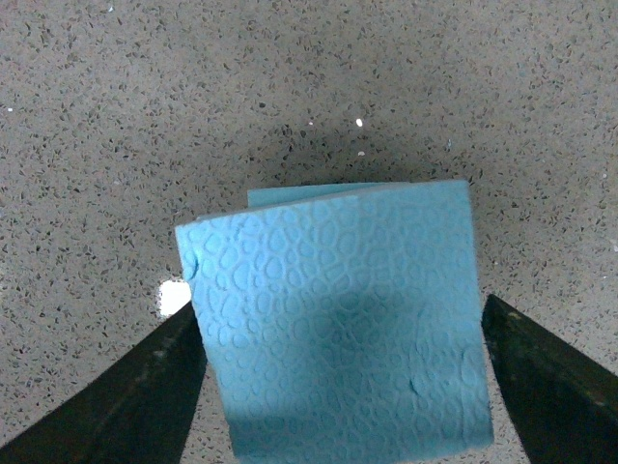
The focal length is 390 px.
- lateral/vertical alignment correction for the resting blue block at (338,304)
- The offset is 0.3 centimeters to the left and 1.8 centimeters up.
